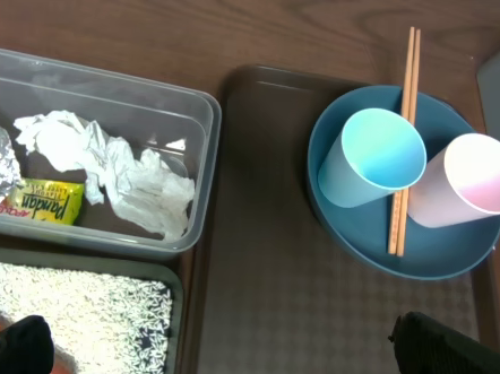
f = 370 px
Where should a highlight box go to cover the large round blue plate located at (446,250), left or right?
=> right
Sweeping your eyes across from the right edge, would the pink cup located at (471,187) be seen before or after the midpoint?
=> before
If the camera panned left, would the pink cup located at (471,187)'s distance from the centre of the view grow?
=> yes
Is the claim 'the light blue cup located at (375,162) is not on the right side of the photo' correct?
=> no
